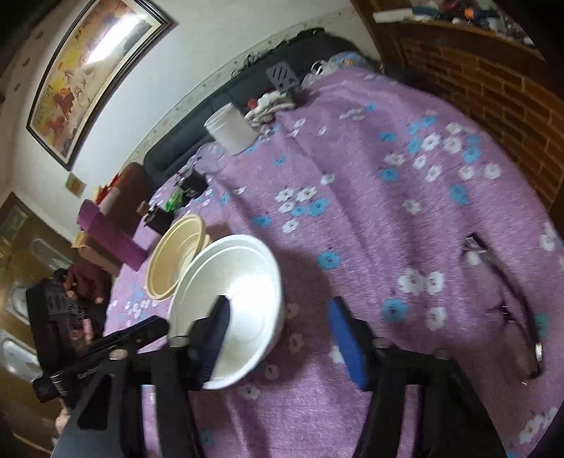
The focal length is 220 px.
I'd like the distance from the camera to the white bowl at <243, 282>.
233 mm.
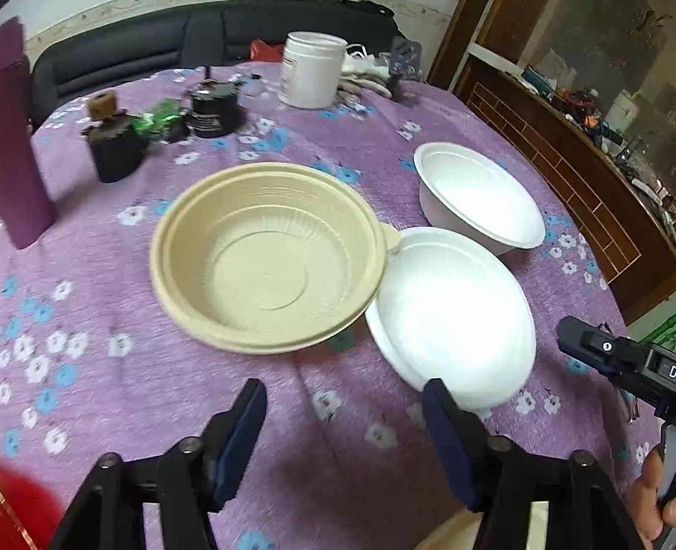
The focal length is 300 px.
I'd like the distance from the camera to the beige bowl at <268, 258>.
222 mm.
